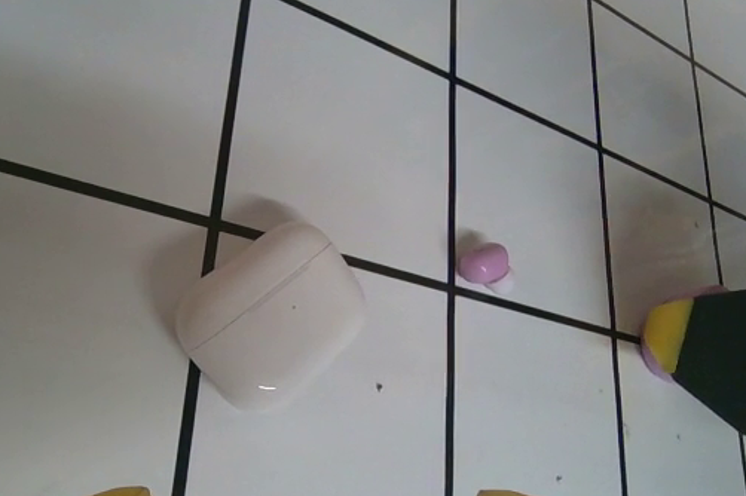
Query: Judging by the image, how wide do you think the white charging case is, in inches? No need to be exact.
Result: 2 in wide.
Query: What's the camera's distance to the white charging case, in inches? No need to be exact.
Result: About 7 in.
Query: If I'm looking through this camera, how far away is the tabletop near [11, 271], in inches? No need to be exact.
Result: I'd estimate 6 in.
